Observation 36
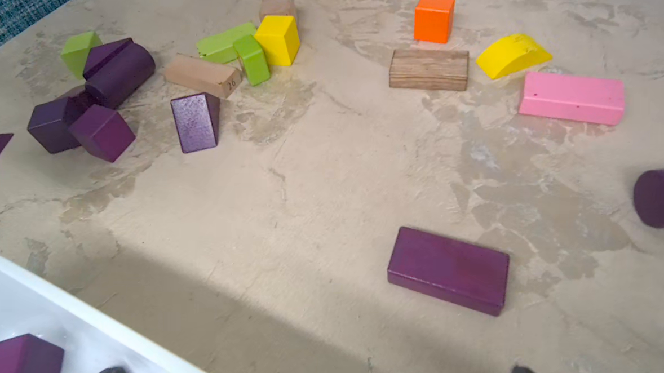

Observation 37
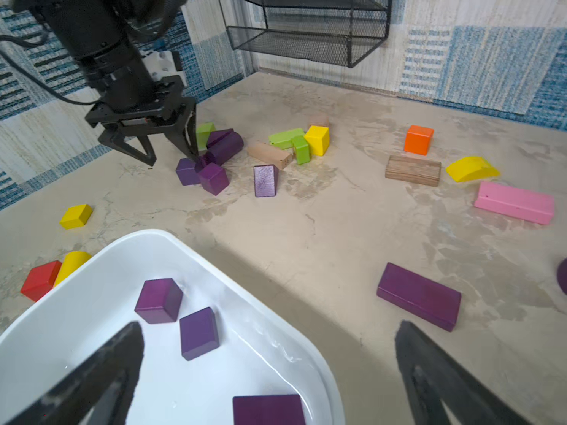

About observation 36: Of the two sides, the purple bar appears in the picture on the left.
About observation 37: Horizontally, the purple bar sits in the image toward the right.
